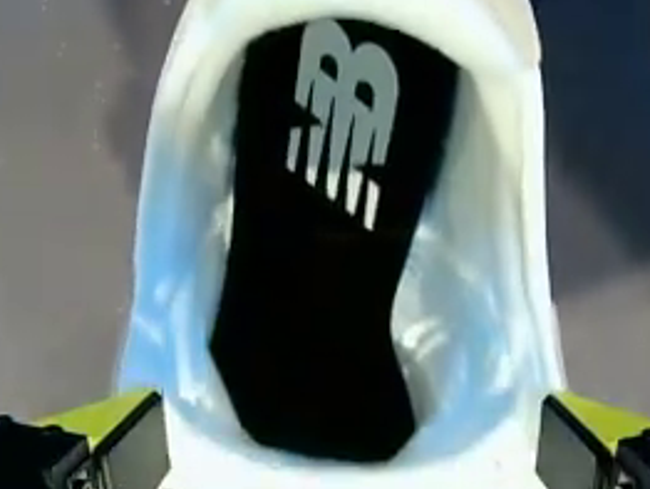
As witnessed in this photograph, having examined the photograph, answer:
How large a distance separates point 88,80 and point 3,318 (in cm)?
13.5

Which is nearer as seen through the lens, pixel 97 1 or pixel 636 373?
pixel 97 1

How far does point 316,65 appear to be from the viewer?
5.40 inches

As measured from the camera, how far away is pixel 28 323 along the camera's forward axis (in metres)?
0.231

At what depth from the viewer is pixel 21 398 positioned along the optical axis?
0.256 meters

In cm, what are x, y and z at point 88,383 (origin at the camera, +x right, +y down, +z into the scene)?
(-12.2, 7.3, 24.5)

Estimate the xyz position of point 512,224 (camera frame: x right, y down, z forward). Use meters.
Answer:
(0.041, -0.004, 0.110)

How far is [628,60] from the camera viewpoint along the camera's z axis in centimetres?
16.6

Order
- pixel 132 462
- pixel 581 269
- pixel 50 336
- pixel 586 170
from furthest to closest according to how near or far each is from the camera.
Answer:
pixel 50 336 → pixel 581 269 → pixel 586 170 → pixel 132 462

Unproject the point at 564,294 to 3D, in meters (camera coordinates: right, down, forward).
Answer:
(0.104, 0.023, 0.212)

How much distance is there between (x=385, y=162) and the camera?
147 mm

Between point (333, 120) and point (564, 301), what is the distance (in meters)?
0.139

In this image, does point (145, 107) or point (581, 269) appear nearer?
point (145, 107)

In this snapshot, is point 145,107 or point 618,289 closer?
point 145,107

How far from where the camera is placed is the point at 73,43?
17.1 cm

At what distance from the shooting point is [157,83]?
0.178 metres

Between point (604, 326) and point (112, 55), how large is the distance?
0.788ft

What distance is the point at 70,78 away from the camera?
0.580ft

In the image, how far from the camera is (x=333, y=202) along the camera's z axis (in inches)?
6.01

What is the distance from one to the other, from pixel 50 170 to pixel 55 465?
16.0cm

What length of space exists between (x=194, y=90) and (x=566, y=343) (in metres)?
0.203

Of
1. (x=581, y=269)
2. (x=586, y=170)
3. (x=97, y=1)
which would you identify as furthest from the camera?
(x=581, y=269)

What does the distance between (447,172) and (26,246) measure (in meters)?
0.185
